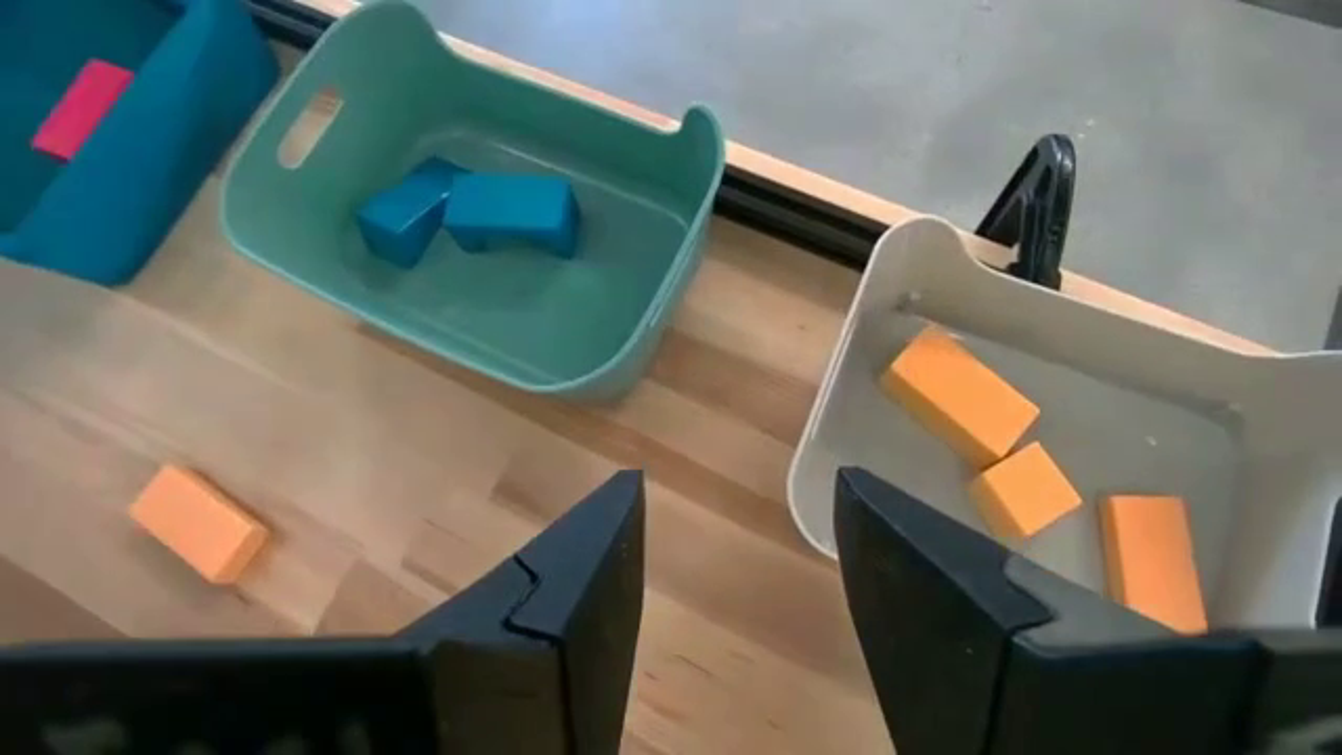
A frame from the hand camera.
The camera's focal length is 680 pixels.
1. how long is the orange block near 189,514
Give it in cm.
Estimated 6 centimetres.
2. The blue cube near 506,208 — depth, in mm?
Maybe 337 millimetres.
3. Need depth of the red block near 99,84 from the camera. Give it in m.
The red block near 99,84 sits about 0.38 metres away.
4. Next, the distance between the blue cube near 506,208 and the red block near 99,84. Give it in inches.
They're about 10 inches apart.
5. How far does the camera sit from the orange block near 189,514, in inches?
It's about 13 inches away.
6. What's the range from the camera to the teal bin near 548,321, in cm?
Roughly 35 centimetres from the viewpoint.
